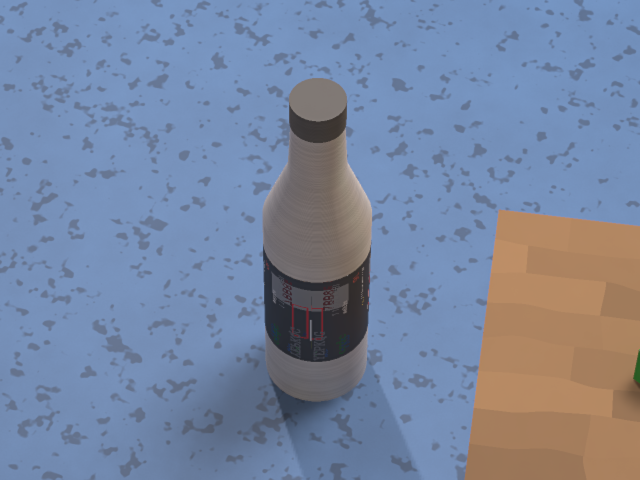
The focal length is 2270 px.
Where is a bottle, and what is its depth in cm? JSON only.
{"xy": [316, 253], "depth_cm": 121.9}
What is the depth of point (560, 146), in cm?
145.2
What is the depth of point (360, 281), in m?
1.258
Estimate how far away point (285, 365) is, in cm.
131.0
